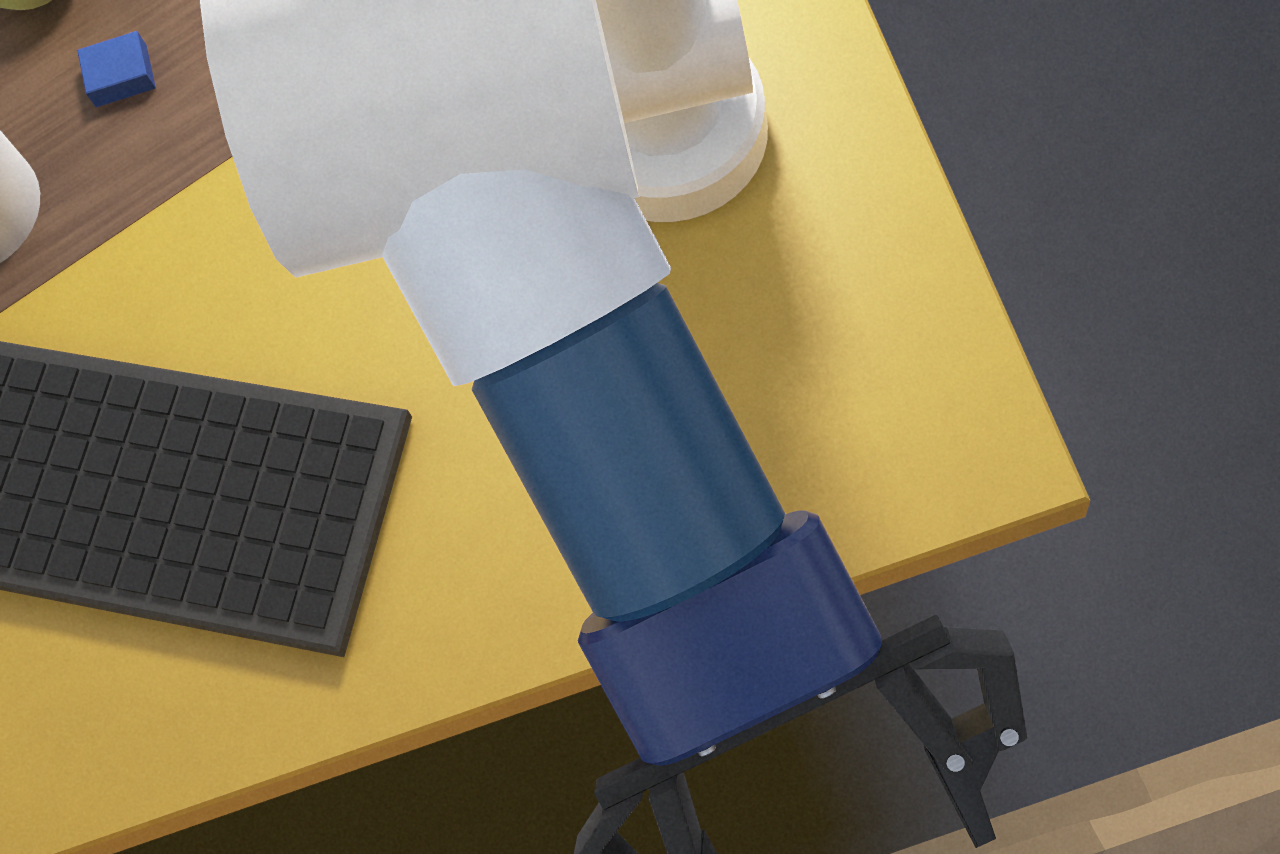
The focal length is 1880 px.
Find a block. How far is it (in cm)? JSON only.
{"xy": [116, 69], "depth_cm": 106.0}
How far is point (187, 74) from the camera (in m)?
1.072
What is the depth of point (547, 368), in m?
0.447
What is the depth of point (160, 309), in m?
1.019
